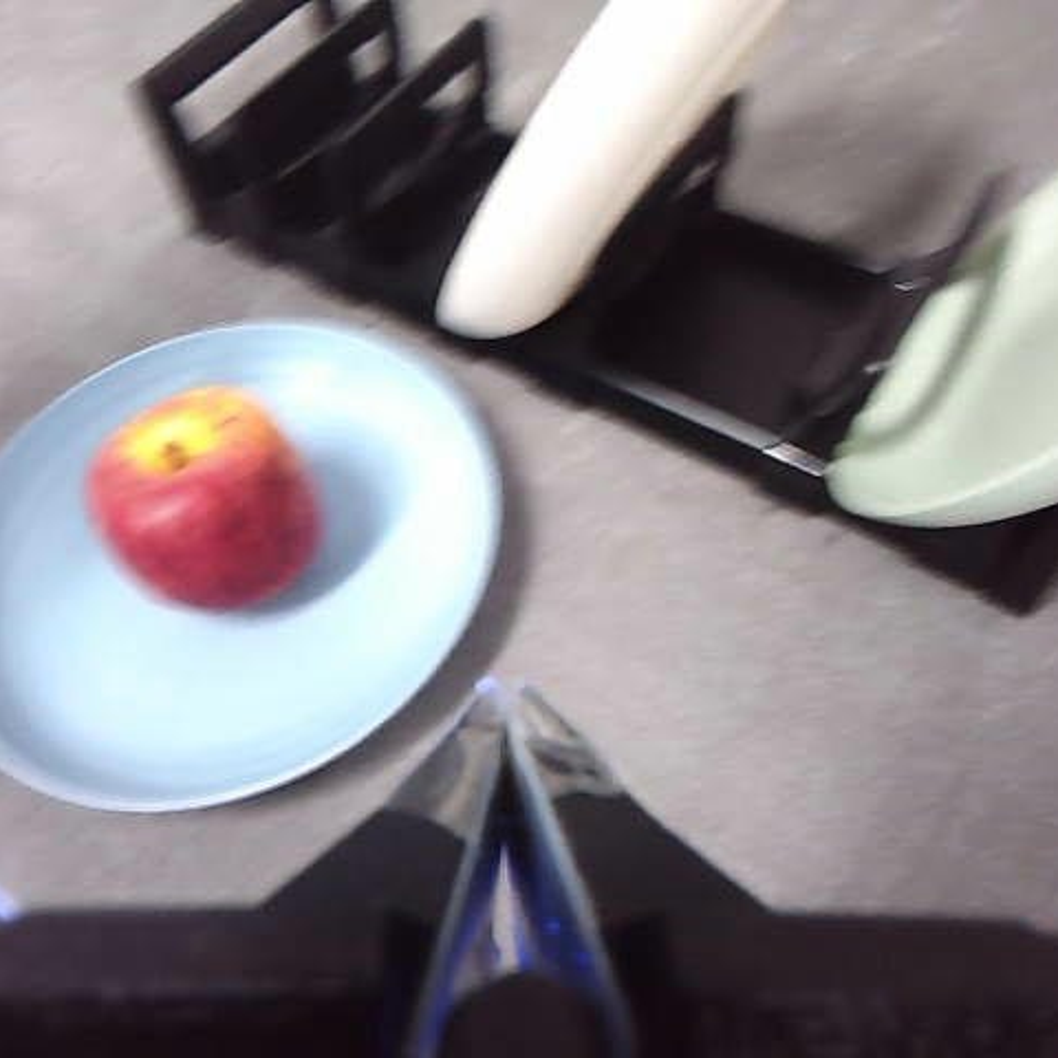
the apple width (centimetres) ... 6.4
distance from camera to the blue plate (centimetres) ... 34.3
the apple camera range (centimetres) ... 30.7
